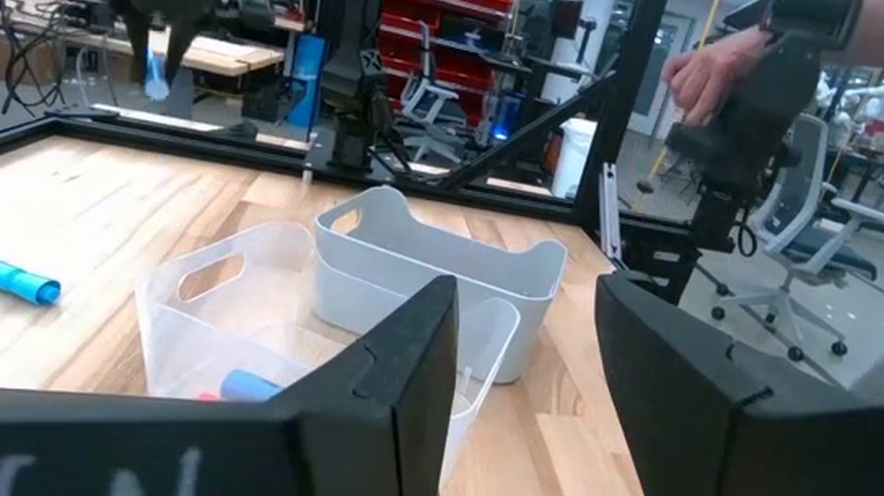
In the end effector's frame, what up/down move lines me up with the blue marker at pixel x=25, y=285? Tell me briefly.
Move 4.5in down.
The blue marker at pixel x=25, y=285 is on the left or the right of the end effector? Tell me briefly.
That's left.
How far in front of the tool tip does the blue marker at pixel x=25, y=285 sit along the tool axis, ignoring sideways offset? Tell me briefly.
About 8.7in.
